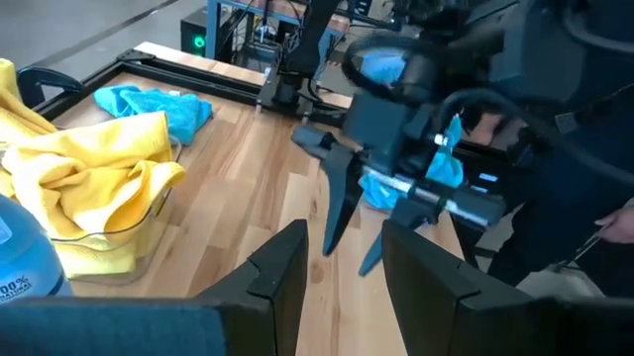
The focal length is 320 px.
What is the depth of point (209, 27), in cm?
166.8
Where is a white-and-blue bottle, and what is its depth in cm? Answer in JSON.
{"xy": [32, 272], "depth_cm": 19.8}
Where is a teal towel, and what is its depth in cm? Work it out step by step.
Position in the image: (126, 102)
Edges: (107, 87), (202, 124)
Size in pixels = √((202 - 107)² + (124 - 87)²) = 102 px
Actual size ≈ 18.4 cm
Distance from the camera = focal length × actual size / size in pixels = 320 × 18.4 / 102 = 57.7 cm
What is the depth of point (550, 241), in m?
1.03
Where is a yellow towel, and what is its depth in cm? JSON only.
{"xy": [91, 172], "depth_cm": 33.5}
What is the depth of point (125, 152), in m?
0.36
